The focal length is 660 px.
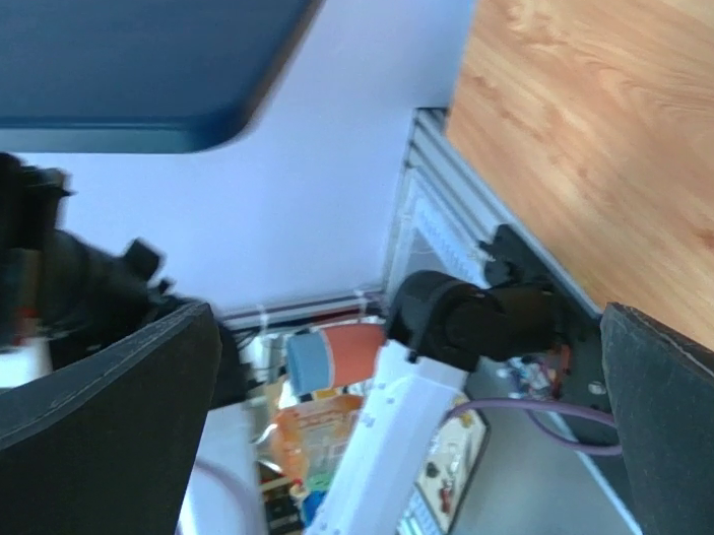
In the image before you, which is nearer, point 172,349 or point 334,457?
point 172,349

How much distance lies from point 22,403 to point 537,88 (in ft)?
1.798

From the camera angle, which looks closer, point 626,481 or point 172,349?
point 172,349

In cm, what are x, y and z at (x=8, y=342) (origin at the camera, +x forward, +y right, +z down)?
(33.1, -16.7, 3.6)

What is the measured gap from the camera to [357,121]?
2.501 ft

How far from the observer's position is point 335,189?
0.818m

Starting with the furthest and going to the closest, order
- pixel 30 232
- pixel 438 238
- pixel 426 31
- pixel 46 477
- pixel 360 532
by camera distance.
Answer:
1. pixel 438 238
2. pixel 426 31
3. pixel 360 532
4. pixel 30 232
5. pixel 46 477

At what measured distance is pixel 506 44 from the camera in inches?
23.60

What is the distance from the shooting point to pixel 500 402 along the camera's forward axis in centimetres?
63.2

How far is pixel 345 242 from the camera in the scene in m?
0.883

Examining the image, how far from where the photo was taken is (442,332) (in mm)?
509

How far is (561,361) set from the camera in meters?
0.576

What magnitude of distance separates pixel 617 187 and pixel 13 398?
47.7 cm

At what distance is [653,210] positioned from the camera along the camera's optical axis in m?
0.463

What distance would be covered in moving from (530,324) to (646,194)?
0.476 feet

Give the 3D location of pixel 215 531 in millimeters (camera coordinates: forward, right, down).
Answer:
(465, -95, 180)

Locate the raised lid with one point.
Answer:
(74, 54)

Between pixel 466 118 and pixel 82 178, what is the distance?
1.324 feet
